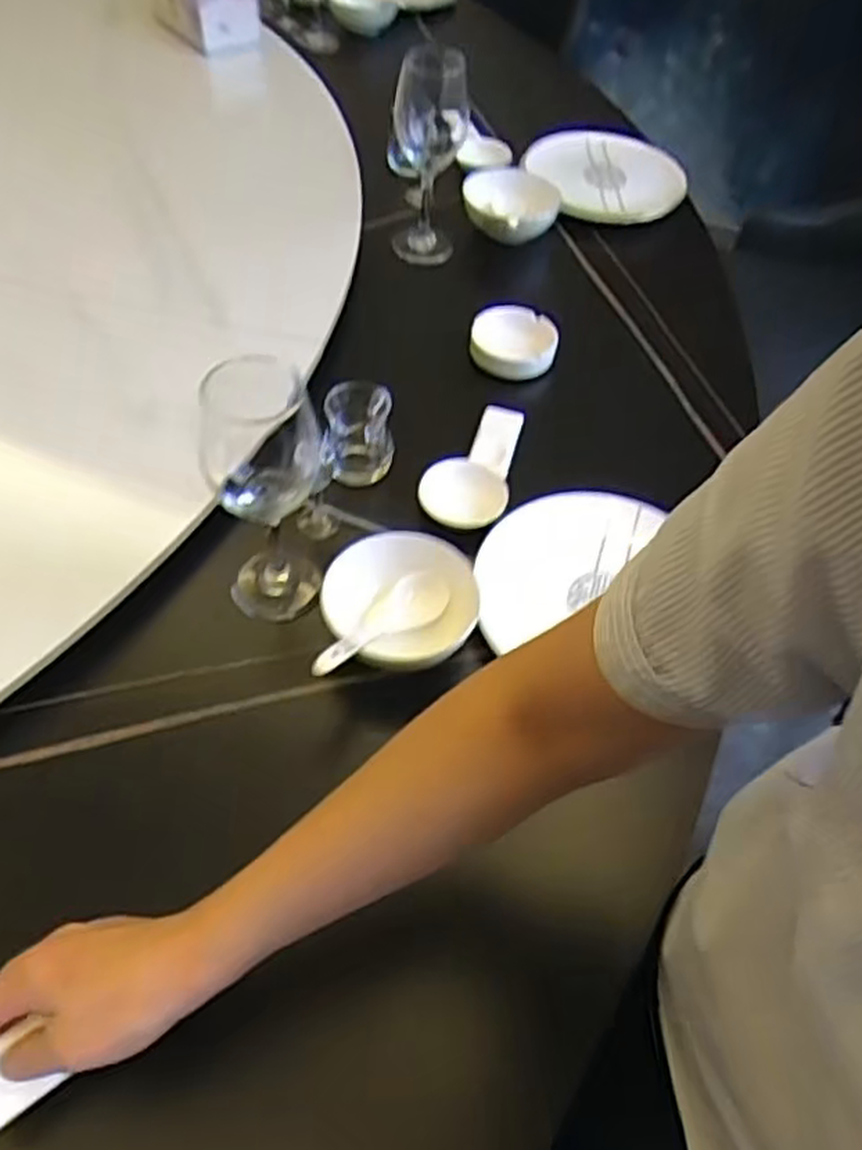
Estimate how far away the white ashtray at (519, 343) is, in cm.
84.6
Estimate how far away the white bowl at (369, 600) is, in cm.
61.4
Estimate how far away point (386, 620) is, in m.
0.584
